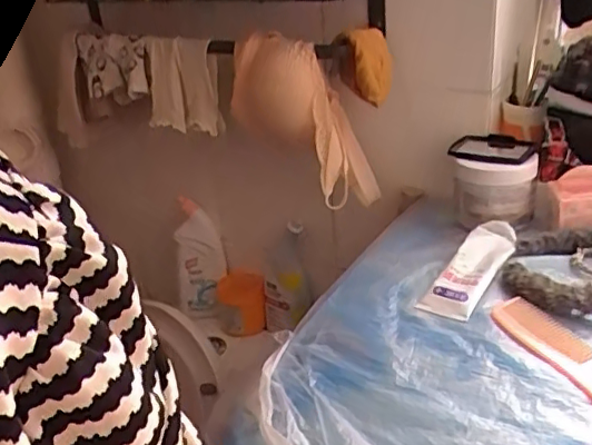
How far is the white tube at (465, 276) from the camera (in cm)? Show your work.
Edges: (508, 222), (438, 315)
Actual size ~ 13.0 cm
Apparent size = sqrt((508 - 438)**2 + (315 - 222)**2) = 116 px
Focal length ~ 630 px
Distance = focal length * actual size / apparent size = 630 * 13.0 / 116 = 70.6 cm
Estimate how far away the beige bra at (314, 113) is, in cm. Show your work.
Edges: (250, 34), (338, 209)
Actual size ~ 28.2 cm
Apparent size = sqrt((338 - 250)**2 + (209 - 34)**2) = 196 px
Distance = focal length * actual size / apparent size = 630 * 28.2 / 196 = 90.6 cm
